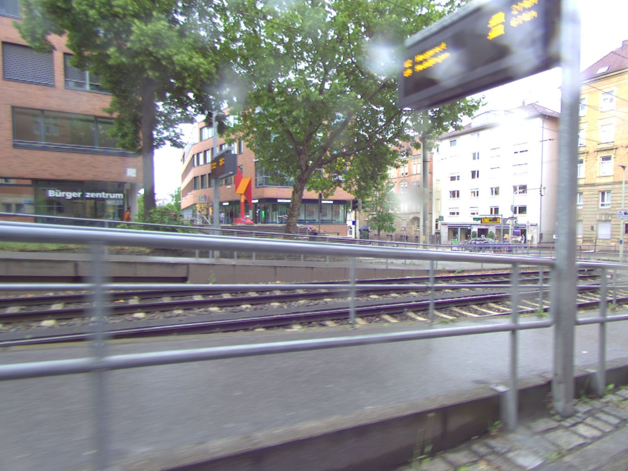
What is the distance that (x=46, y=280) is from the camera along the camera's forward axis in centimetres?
894

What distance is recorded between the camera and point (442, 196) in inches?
2581

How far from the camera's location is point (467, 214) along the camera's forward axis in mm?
60776

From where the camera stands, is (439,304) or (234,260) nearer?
(439,304)

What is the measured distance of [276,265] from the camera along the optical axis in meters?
11.4

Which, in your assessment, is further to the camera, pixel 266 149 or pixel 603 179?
pixel 603 179

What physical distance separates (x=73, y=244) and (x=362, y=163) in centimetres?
1689

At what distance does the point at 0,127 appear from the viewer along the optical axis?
22.2 m

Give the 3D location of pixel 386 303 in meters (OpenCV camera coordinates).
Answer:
(1.50, 1.34, 7.90)

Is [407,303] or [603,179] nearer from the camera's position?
[407,303]

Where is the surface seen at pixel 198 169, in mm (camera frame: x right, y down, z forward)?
(-16666, -9164, 57746)

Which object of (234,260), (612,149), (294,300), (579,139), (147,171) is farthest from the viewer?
(612,149)

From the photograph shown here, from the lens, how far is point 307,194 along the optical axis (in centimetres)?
4554

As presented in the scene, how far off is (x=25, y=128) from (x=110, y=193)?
9.99 meters

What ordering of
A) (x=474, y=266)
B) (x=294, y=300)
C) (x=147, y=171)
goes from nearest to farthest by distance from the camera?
(x=294, y=300) → (x=474, y=266) → (x=147, y=171)

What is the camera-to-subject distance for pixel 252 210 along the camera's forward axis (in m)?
48.0

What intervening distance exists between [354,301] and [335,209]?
42.2 m

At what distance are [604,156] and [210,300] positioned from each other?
56.6m

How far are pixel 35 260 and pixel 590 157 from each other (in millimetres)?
53607

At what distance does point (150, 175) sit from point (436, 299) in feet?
42.2

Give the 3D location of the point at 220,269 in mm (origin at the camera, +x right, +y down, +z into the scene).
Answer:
(-2483, 878, 10652)

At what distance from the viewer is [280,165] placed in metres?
25.8

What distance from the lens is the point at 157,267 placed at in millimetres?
9935
